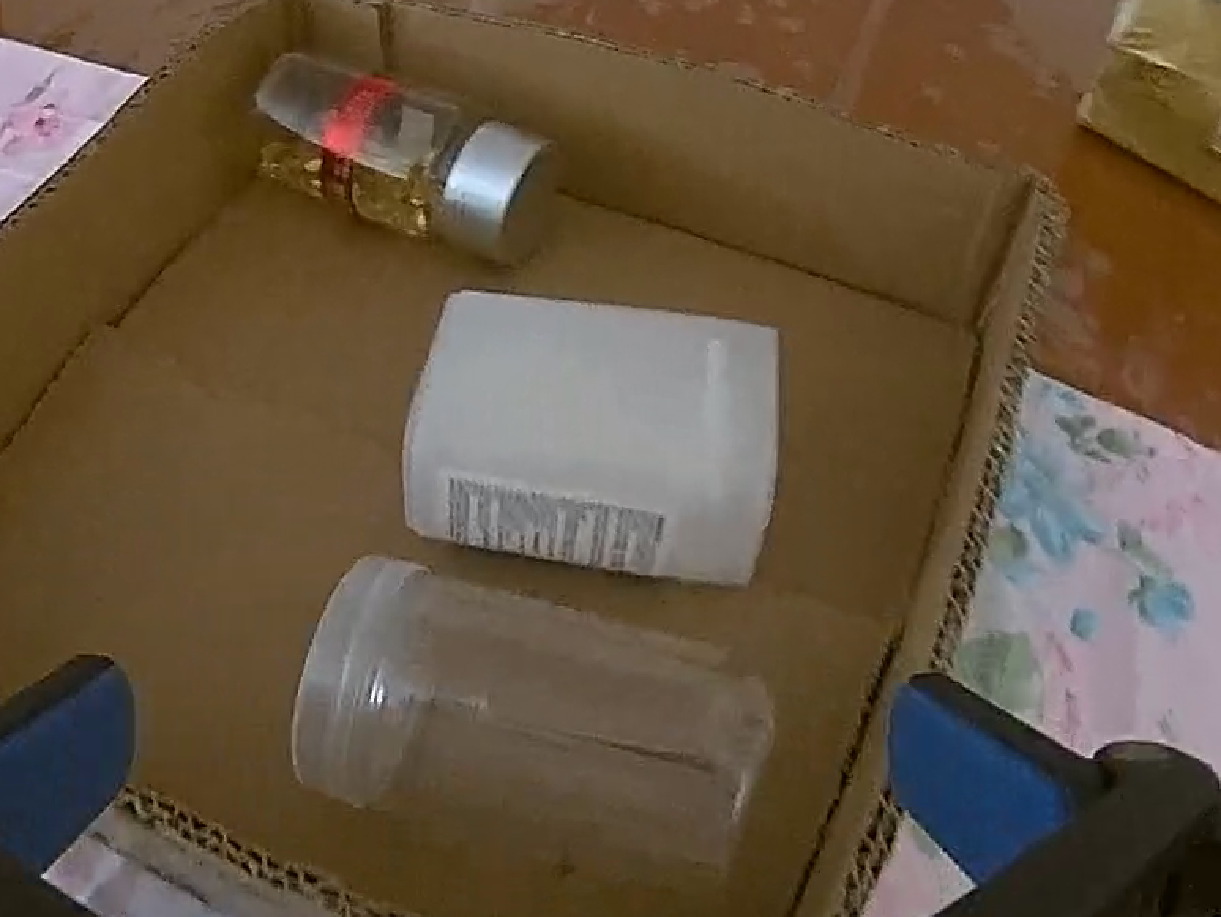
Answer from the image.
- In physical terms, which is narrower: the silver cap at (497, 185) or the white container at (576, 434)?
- the silver cap
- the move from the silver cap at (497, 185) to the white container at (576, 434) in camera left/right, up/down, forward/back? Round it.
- 2 centimeters right, then 7 centimeters down, then 6 centimeters back
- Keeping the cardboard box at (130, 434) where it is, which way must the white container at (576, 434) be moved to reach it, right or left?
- left
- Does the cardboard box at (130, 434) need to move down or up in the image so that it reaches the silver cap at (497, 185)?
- up
